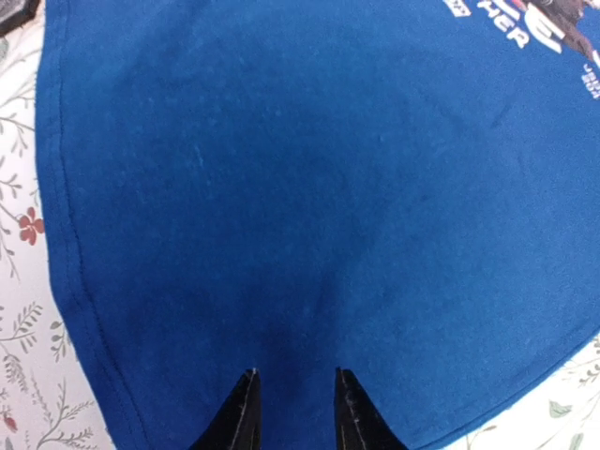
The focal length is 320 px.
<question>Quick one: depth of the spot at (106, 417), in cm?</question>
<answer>10.2</answer>
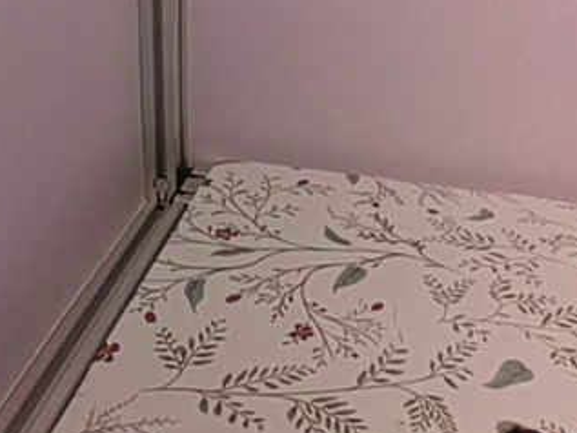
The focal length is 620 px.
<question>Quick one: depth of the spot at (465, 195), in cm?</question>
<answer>48.3</answer>
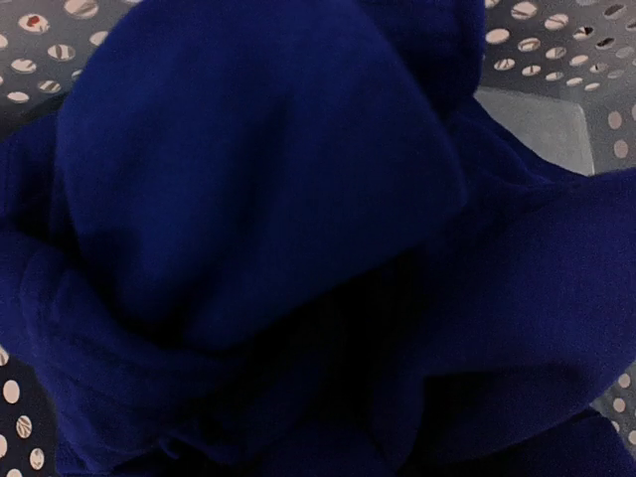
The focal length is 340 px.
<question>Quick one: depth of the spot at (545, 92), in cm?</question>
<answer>13.3</answer>
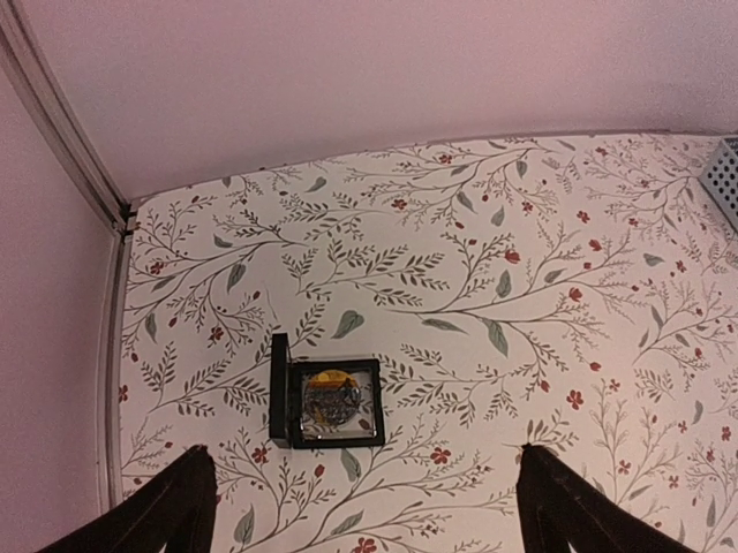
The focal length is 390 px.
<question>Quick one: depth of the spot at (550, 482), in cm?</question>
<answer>7.4</answer>
